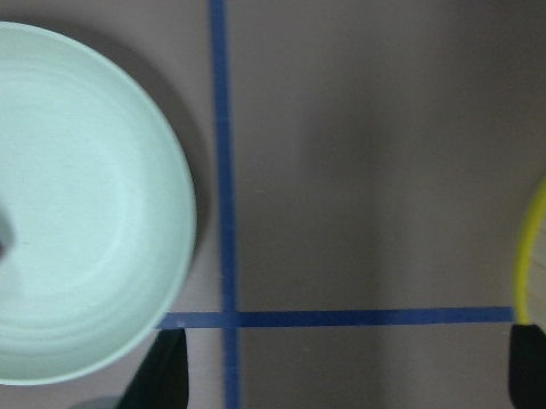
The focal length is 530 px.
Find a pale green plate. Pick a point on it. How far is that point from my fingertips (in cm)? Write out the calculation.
Where the fingertips would meet: at (344, 339), depth ~ 16.0 cm
Pale green plate: at (56, 148), depth ~ 30.4 cm
Forward = object depth - fingertip depth = 30.4 - 16.0 = 14.4 cm
Right of the fingertips ~ -15.6 cm
Down from the fingertips ~ -5.8 cm
Total distance = sqrt(forward**2 + right**2 + down**2) = sqrt(14.4**2 + (-15.6)**2 + (-5.8)**2) = 22.0 cm
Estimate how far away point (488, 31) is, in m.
0.307
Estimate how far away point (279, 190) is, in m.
0.314
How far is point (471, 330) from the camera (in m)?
0.328
